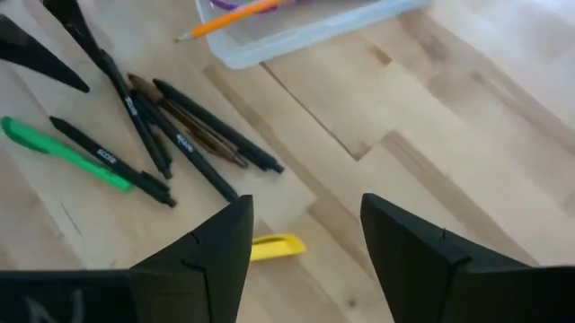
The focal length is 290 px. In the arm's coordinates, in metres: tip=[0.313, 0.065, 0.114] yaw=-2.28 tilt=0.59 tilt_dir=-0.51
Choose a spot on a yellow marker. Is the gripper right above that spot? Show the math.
Yellow marker: at (275, 246)
Spot straight below the gripper: (321, 219)
Gap right in the image: about -0.035 m
Gap up in the image: about -0.021 m
Image right, in the arm's axes = (cos(yaw), sin(yaw)) = (cos(-2.28), sin(-2.28)) = (-0.651, -0.759)
Image up, in the arm's axes = (-sin(yaw), cos(yaw)) = (0.759, -0.651)
Move = gap right * image right + gap up * image up = -0.035 * (-0.651, -0.759) + (-0.021) * (0.759, -0.651) = (0.007, 0.040) m
Goal = tip + move = (0.313, 0.065) + (0.007, 0.040) = (0.320, 0.105) m
Length of the move = sqrt(0.007^2 + 0.040^2) = 0.041 m
Lined up (within 0.02 m)? 0.041 >= 0.02, so no
